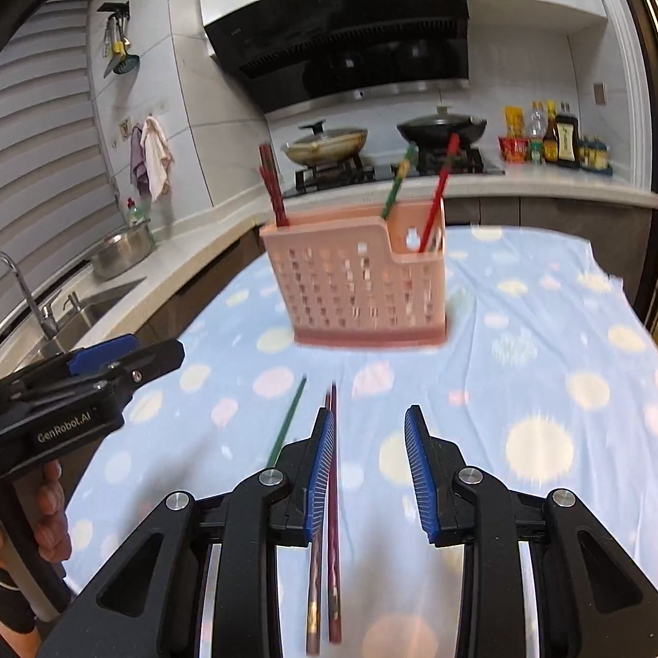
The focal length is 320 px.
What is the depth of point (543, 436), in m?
0.224
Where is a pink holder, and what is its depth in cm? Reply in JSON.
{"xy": [353, 286], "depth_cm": 31.6}
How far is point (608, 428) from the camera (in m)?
0.209
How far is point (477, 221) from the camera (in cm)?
80.6
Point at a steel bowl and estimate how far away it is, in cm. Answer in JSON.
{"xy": [122, 250], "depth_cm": 73.0}
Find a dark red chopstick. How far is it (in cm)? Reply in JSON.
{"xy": [454, 138], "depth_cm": 26.5}
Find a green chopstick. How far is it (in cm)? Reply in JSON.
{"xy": [291, 412], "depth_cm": 29.5}
